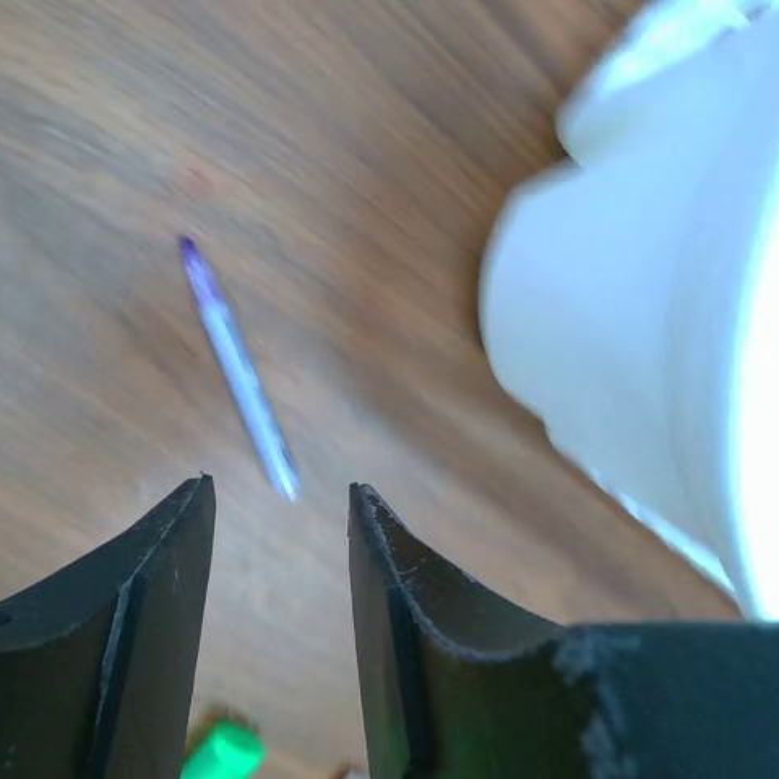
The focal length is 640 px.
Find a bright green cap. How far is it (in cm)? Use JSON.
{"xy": [229, 753], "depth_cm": 25.8}
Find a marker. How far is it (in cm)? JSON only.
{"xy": [215, 312], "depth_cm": 23.1}
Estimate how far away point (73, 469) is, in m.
0.237
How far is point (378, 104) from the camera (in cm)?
23.0
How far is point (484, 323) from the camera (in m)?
0.239
